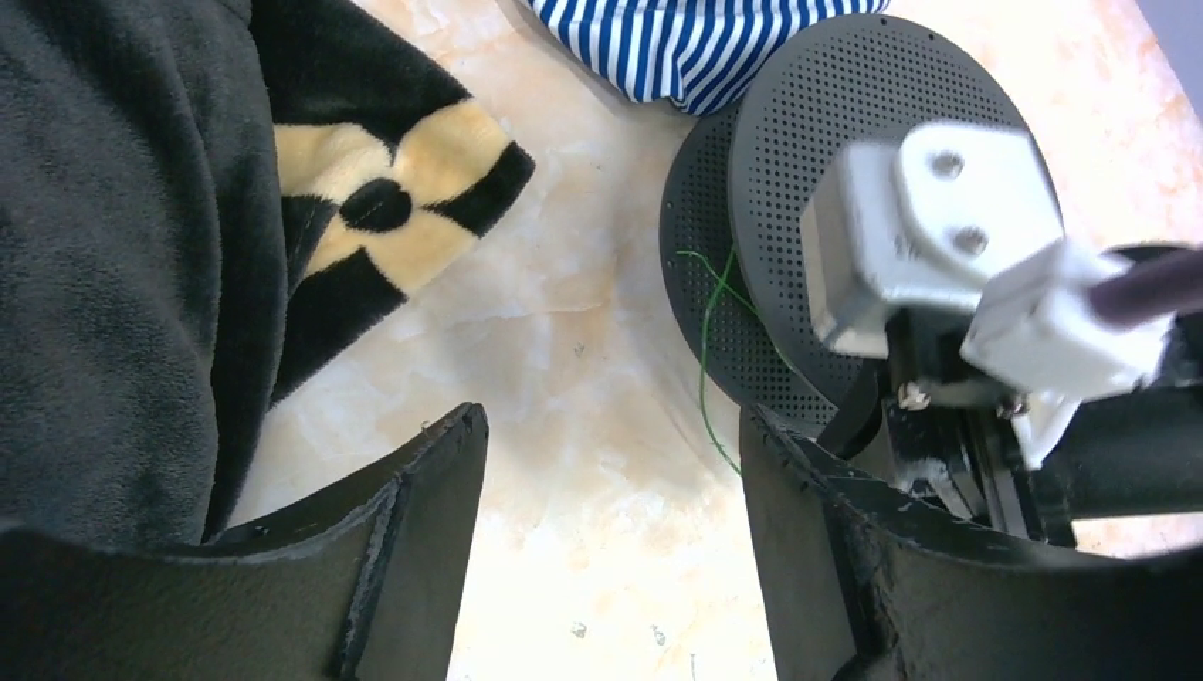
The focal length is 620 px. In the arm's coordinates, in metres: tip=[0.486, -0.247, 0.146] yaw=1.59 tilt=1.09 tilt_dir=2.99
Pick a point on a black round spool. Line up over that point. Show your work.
Black round spool: pixel (866, 77)
Going straight down, the gripper lands at: (520, 437)
Gap right in the picture: about 0.141 m
Gap up in the picture: about 0.161 m
Picture right, in the arm's axes = (cos(yaw), sin(yaw)) = (cos(1.59), sin(1.59)) = (-0.019, 1.000)
Picture up, in the arm's axes = (-sin(yaw), cos(yaw)) = (-1.000, -0.019)
Move = gap right * picture right + gap up * picture up = 0.141 * (-0.019, 1.000) + 0.161 * (-1.000, -0.019) = (-0.164, 0.138) m
Target = tip + move = (0.486, -0.247) + (-0.164, 0.138) = (0.322, -0.109) m
Distance to move = sqrt((-0.164)^2 + 0.138^2) = 0.214 m
Lined up already (within 0.02 m)? 0.214 >= 0.02, so no
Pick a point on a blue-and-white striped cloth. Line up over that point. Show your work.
Blue-and-white striped cloth: pixel (683, 50)
Going straight down, the gripper lands at: (520, 437)
Gap right in the picture: about 0.063 m
Gap up in the picture: about 0.177 m
Picture right, in the arm's axes = (cos(yaw), sin(yaw)) = (cos(1.59), sin(1.59)) = (-0.019, 1.000)
Picture up, in the arm's axes = (-sin(yaw), cos(yaw)) = (-1.000, -0.019)
Move = gap right * picture right + gap up * picture up = 0.063 * (-0.019, 1.000) + 0.177 * (-1.000, -0.019) = (-0.178, 0.060) m
Target = tip + move = (0.486, -0.247) + (-0.178, 0.060) = (0.308, -0.187) m
Distance to move = sqrt((-0.178)^2 + 0.060^2) = 0.188 m
Lined up already (within 0.02 m)? 0.188 >= 0.02, so no
